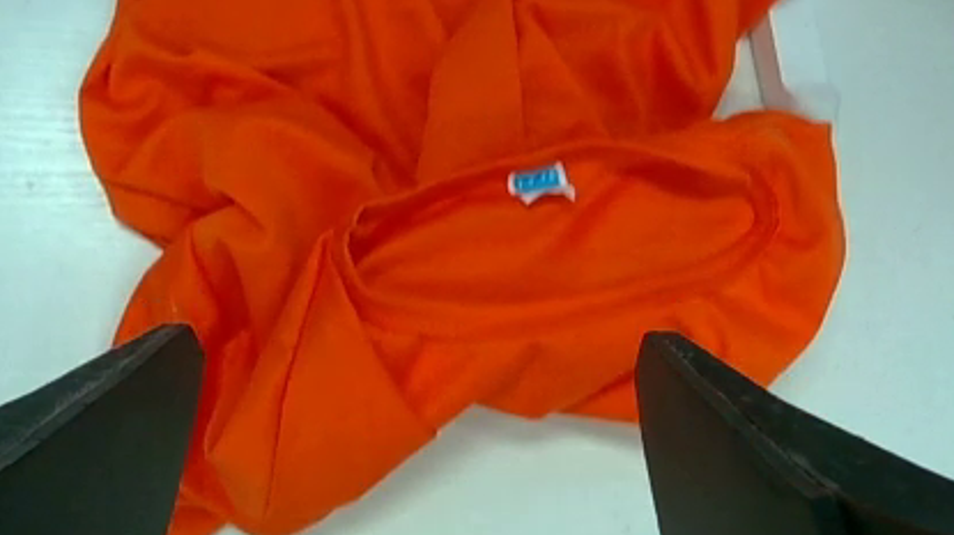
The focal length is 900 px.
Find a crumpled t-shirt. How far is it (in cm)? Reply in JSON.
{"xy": [456, 72], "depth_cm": 42.1}
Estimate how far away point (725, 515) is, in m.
0.102
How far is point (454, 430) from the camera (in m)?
0.427
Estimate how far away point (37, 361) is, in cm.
39.8
